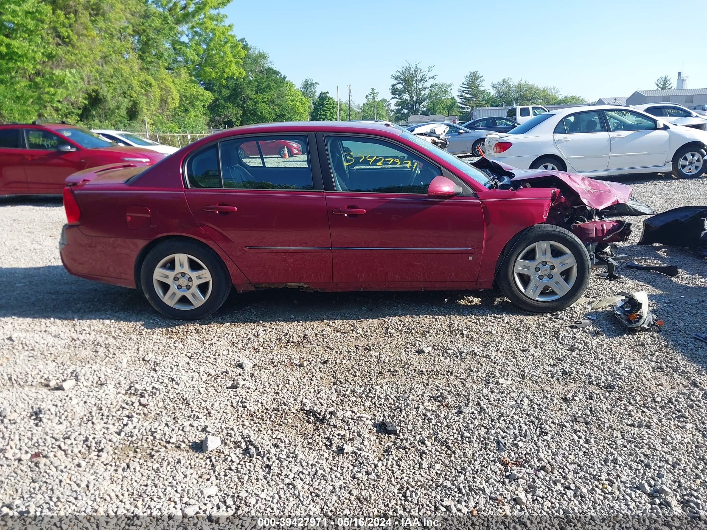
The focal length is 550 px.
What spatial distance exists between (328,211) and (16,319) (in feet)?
9.46

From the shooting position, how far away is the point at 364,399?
3.42 m

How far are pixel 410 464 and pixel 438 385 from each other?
85cm

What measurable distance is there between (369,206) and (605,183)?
121 inches

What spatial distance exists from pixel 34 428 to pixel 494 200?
3.60 m

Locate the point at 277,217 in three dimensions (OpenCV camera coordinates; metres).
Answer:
(-0.63, -0.38, 4.53)

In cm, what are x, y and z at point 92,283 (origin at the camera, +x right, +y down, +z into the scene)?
(-278, 19, 589)

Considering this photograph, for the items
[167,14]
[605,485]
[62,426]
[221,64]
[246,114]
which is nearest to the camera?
[605,485]

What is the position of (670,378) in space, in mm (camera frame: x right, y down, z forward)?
(2054, 736, 3592)

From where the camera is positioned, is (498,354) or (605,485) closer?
(605,485)

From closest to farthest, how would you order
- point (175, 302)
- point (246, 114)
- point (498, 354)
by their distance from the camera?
1. point (498, 354)
2. point (175, 302)
3. point (246, 114)

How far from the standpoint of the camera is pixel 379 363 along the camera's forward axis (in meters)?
3.89

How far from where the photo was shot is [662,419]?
3143 millimetres

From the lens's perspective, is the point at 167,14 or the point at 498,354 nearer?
the point at 498,354

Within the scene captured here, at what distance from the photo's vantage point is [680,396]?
3373 millimetres

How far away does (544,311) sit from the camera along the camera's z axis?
4711 millimetres

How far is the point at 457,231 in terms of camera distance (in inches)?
179

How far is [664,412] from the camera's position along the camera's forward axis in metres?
3.21

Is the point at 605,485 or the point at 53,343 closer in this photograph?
the point at 605,485

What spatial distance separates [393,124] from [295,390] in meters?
4.10

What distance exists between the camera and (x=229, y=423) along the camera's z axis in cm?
320

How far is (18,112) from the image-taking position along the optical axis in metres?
20.9

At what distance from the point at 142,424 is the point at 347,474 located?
1272mm
